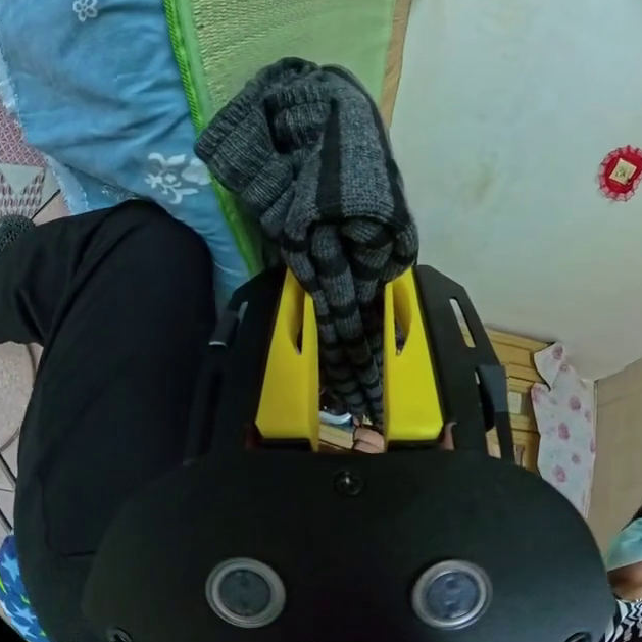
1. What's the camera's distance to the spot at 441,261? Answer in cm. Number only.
140.2
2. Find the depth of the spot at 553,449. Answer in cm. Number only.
124.5
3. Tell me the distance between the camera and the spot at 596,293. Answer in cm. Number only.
103.7
